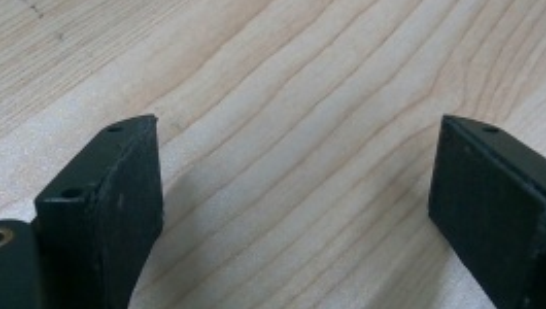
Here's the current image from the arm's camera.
Give an estimate of the distance between the point at (x=345, y=91) and the point at (x=305, y=46). [centimetres] Round it.
approx. 2 cm

How far away does the point at (x=326, y=64) sit from the point where this was shot (centimetres)? Round it.
approx. 13 cm

What distance separates the point at (x=161, y=56) from the camera (centimetres)? Round it.
approx. 13 cm

16 cm: is the point at (x=305, y=46) farther than that from the camera? Return a boolean.
false

how about the point at (x=227, y=169), is it farther than 20 cm from the camera
Return a boolean.
false

